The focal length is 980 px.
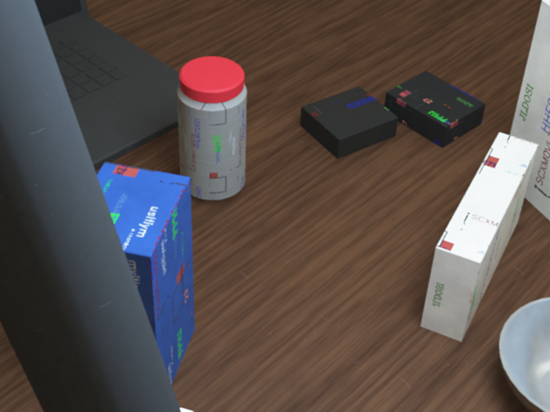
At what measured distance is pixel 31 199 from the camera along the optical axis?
13.46 inches

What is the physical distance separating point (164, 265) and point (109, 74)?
0.459 metres

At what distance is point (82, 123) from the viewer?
1038mm

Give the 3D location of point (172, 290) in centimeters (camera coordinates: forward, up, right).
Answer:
(74.0, -6.4, -7.7)

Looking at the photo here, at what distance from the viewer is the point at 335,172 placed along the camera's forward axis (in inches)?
39.79

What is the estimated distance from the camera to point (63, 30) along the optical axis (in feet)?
3.863

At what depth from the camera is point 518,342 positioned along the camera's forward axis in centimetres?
81.2

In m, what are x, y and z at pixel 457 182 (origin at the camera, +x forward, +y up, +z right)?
(1.004, 0.024, 0.187)

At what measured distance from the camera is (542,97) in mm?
920

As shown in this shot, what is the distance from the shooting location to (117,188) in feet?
2.353

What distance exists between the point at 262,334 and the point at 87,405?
44.4 cm

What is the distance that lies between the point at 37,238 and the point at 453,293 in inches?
20.40

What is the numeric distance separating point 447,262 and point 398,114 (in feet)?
1.042

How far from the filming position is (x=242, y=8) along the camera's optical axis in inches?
49.46

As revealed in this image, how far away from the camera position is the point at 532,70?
3.024 feet

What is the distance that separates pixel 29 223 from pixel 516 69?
3.020 feet

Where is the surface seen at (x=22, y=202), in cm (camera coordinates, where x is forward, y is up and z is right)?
(34.2, 0.1, -8.8)

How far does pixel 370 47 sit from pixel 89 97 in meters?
0.350
